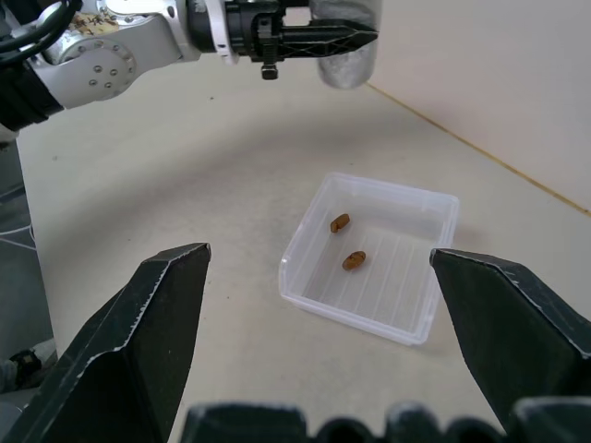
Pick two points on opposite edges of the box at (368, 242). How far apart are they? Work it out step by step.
True size: about 11.2 cm
Edge pixels: (349, 326), (382, 182)
Size in the image = sqrt((382 - 349)^2 + (326 - 182)^2) = 148 px
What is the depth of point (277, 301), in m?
0.273
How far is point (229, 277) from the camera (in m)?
0.292
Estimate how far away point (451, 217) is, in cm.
26.3
